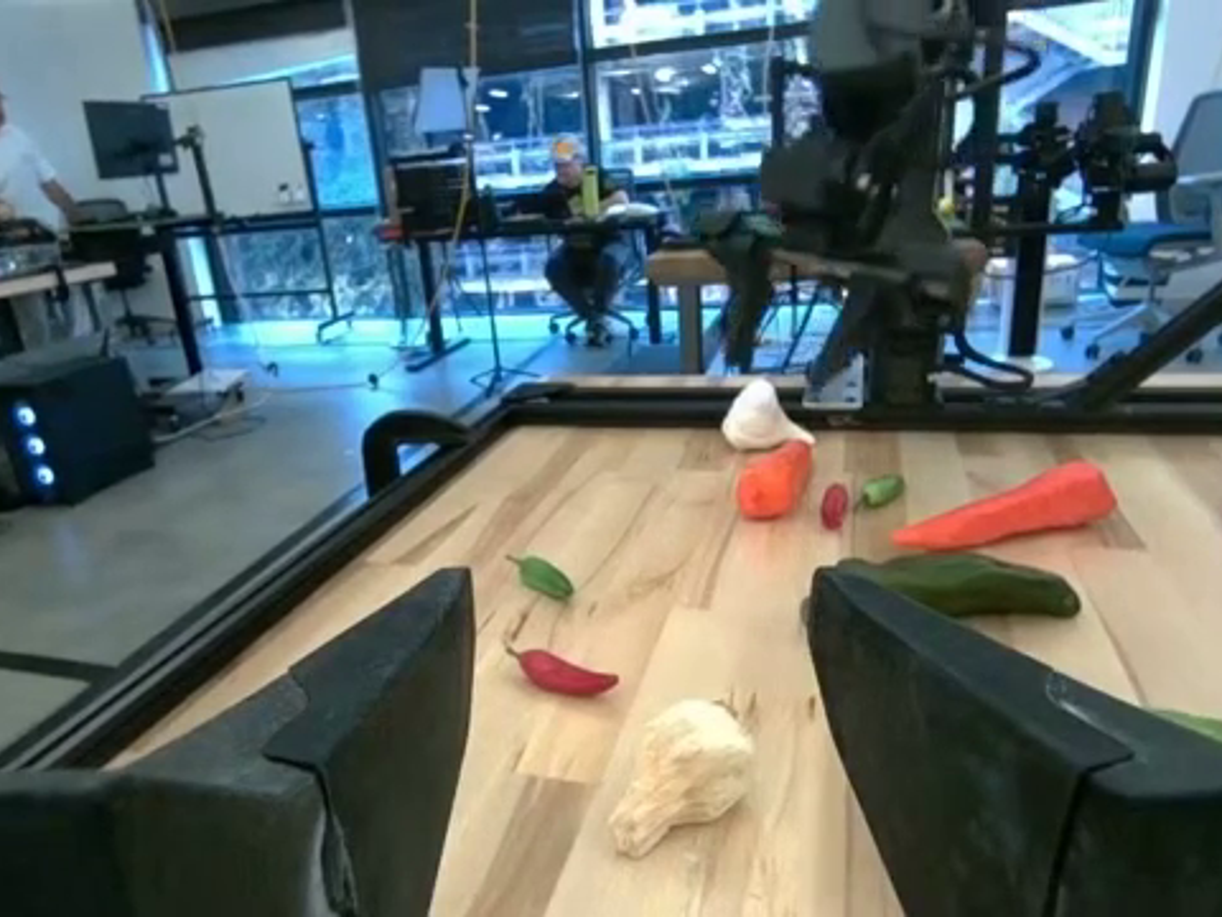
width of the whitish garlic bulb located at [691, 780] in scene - 5 centimetres
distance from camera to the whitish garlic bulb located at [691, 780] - 31 centimetres
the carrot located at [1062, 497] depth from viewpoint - 50 centimetres
